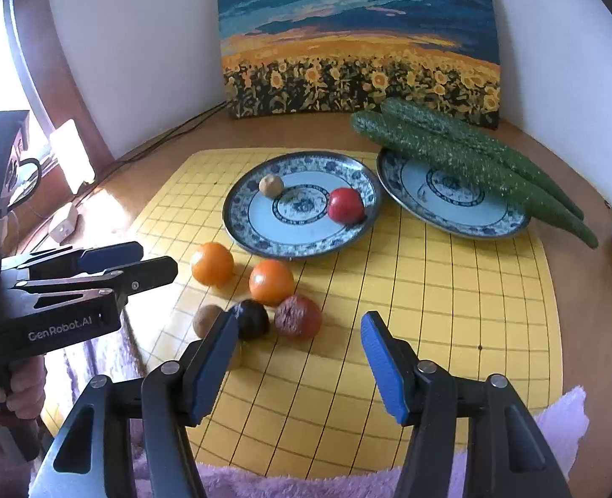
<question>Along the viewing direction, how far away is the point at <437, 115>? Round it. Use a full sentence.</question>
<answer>Along the camera's viewing axis, the point at <437, 115> is 9 inches out.</answer>
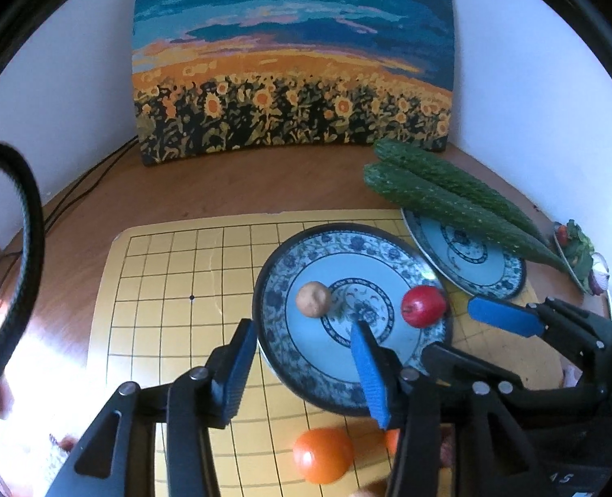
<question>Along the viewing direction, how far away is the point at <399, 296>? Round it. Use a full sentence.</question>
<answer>Along the camera's viewing axis, the point at <399, 296> is 7 inches out.</answer>
